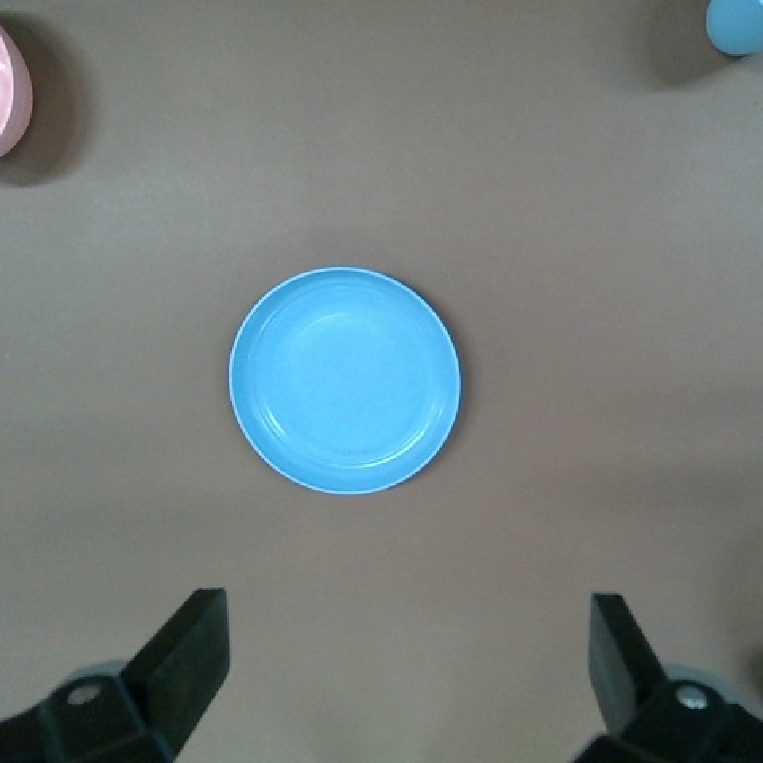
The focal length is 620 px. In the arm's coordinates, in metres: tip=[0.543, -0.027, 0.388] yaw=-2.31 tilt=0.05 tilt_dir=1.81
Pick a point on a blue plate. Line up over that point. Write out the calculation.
Blue plate: pixel (344, 366)
Spot straight below the gripper: (451, 384)
Offset right in the picture ≈ -0.095 m
Offset up in the picture ≈ 0.015 m
Picture right, in the arm's axes = (cos(yaw), sin(yaw)) = (cos(-2.31), sin(-2.31)) = (-0.674, -0.739)
Picture up, in the arm's axes = (-sin(yaw), cos(yaw)) = (0.739, -0.674)
Move = offset right * picture right + offset up * picture up = -0.095 * (-0.674, -0.739) + 0.015 * (0.739, -0.674) = (0.075, 0.060) m
Target = tip + move = (0.543, -0.027) + (0.075, 0.060) = (0.618, 0.033) m
Distance to move = sqrt(0.075^2 + 0.060^2) = 0.096 m
Lined up before the move (within 0.02 m)? 0.096 >= 0.02, so no
